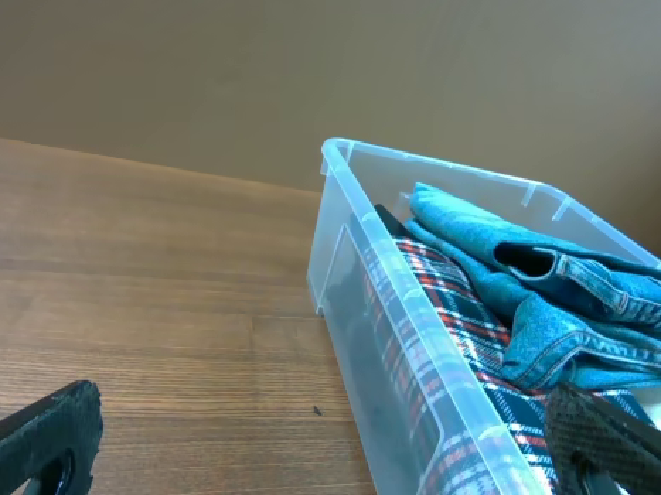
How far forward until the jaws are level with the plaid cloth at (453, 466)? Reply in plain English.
Along the tool axis, the plaid cloth at (453, 466) sits beyond the tool tip by 5.0 cm.

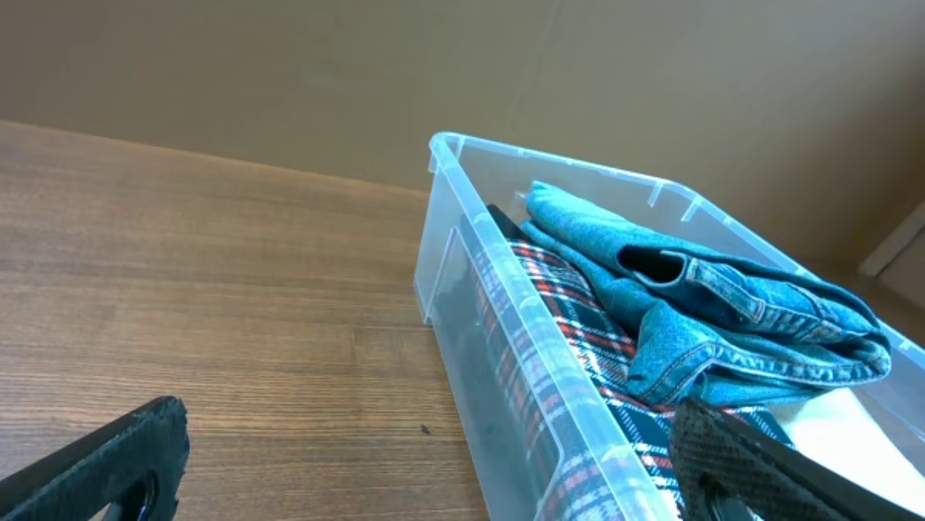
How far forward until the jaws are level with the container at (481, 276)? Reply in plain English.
Along the tool axis, the container sits beyond the tool tip by 16.8 cm.

